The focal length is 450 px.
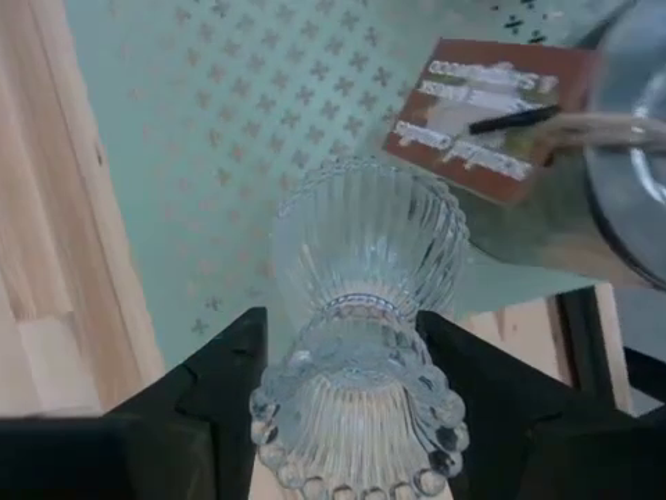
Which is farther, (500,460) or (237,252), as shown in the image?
(237,252)

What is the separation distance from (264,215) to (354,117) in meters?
0.053

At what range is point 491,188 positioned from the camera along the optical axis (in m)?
0.133

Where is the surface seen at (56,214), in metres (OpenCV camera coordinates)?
(-0.203, -0.026, 0.314)

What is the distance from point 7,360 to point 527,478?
1.235ft

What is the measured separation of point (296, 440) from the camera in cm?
7.0

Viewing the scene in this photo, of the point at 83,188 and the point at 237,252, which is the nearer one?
the point at 237,252

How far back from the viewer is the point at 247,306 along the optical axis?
0.595ft

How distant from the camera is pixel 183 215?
0.577ft

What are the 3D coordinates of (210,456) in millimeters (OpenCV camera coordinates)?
(-17, 29, 62)

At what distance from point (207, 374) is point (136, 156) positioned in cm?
13.0

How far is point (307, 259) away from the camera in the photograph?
111mm

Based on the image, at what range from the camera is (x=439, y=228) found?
11.1 cm

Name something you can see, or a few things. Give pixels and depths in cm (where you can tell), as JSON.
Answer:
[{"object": "clear ribbed glass cup", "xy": [365, 300]}, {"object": "brown paper tag", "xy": [486, 103], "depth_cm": 13.8}, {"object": "mesh stand", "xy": [269, 125]}]

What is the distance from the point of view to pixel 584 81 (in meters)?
0.121

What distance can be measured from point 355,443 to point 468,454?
2.2 cm

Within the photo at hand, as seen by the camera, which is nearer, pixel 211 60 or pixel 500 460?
pixel 500 460

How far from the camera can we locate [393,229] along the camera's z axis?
0.109 m
